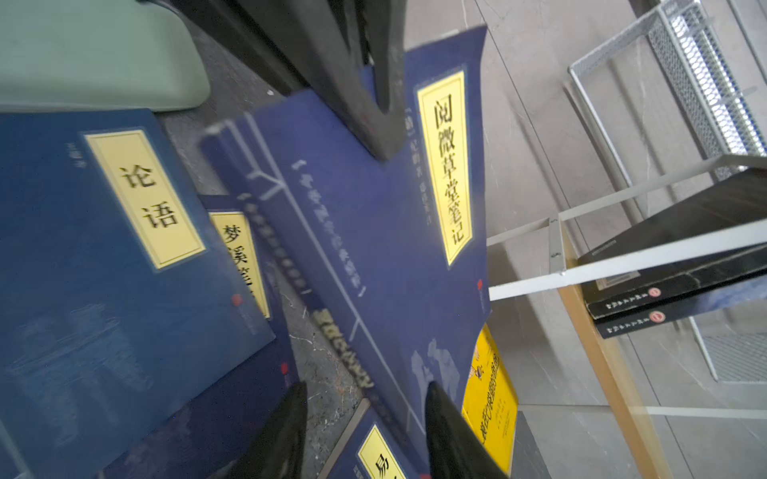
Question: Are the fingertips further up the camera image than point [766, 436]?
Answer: Yes.

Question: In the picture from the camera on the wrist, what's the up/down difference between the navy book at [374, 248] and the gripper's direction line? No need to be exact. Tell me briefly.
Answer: Approximately 0.04 metres up.

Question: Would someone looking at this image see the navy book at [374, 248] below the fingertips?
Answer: No.

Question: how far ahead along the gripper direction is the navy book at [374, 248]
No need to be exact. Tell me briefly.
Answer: 0.03 metres along the approach axis.

